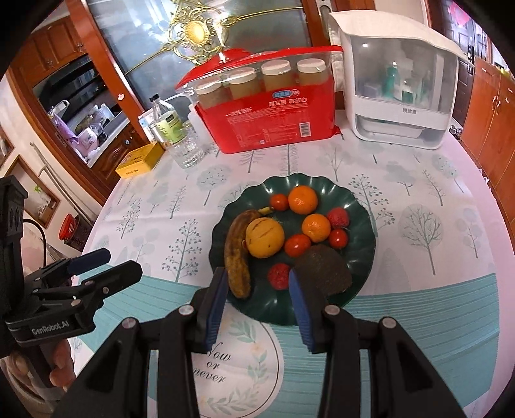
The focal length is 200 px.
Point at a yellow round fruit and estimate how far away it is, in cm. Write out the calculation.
Pixel: (265, 237)
Edges: (264, 217), (264, 258)
Size in pixels = 258 - 217 = 41 px
Physical size ~ 5.4 cm
Distance from the camera = focal length * physical size / size in pixels = 200 * 5.4 / 41 = 26.3 cm
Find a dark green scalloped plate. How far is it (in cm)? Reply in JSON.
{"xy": [360, 251], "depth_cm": 23.1}
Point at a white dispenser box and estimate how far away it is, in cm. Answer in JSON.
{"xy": [402, 93], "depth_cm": 23.9}
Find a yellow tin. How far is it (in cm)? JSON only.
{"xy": [138, 161], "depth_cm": 51.7}
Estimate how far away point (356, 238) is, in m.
0.24
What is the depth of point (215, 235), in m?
0.30
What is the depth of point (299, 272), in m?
0.11
